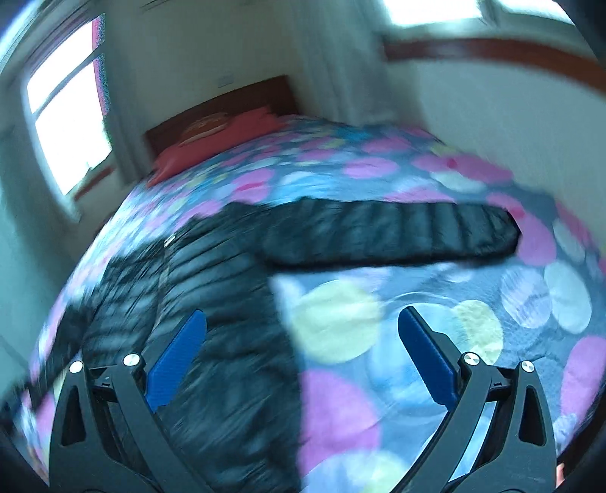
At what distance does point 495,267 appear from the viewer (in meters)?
0.229

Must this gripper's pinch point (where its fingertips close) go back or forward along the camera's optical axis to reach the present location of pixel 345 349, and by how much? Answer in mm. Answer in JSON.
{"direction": "forward", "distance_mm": 96}

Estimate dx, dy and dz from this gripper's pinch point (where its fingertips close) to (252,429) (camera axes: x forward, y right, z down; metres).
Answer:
(0.017, -0.043, 0.115)

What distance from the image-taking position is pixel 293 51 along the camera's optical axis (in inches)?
52.30

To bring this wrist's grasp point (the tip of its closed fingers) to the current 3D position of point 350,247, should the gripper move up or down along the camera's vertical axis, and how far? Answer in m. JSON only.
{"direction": "up", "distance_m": 0.035}

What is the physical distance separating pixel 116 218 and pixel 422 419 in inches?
57.15

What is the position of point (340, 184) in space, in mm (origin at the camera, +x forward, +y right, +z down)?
(496, 80, -135)

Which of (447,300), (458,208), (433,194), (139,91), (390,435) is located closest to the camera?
(390,435)

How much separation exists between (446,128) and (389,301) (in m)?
0.553

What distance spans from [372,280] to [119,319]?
1.346ft

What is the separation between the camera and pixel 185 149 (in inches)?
48.93

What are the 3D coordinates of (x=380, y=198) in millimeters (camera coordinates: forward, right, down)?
(410, 141, -89)

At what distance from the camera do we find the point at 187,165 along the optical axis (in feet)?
3.988

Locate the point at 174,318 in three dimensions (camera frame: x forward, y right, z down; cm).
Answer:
(26.9, -17.3, 9.7)

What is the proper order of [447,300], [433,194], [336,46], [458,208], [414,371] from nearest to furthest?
1. [414,371]
2. [447,300]
3. [458,208]
4. [433,194]
5. [336,46]

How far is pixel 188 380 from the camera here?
0.620 feet

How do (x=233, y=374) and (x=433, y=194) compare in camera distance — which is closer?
(x=233, y=374)

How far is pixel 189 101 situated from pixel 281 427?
195.7 centimetres

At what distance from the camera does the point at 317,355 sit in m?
0.229

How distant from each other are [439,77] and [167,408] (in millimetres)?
829

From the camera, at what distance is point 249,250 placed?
355 millimetres

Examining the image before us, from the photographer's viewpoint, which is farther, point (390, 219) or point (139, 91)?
point (139, 91)

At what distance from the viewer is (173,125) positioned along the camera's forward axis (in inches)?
54.80

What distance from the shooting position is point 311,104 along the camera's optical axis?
4.387 ft

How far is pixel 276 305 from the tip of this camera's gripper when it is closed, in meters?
0.139

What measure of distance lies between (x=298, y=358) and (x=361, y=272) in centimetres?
13.5

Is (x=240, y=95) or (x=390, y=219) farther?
(x=240, y=95)
